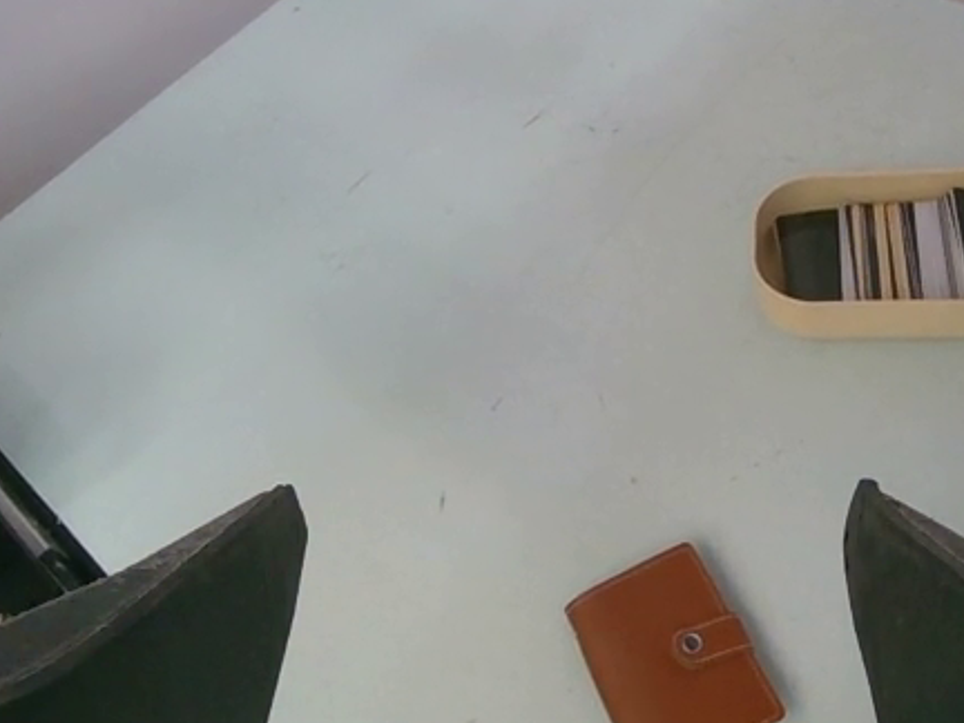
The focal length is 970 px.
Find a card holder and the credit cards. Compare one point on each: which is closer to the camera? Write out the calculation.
Card holder: at (672, 663), depth ≈ 48.5 cm
Credit cards: at (904, 251), depth ≈ 57.6 cm
Compare the depths: 48.5 < 57.6
Closer: card holder
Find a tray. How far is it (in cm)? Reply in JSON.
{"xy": [922, 317], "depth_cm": 55.3}
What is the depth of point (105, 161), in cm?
80.8
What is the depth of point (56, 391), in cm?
68.6
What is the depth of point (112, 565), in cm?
60.1
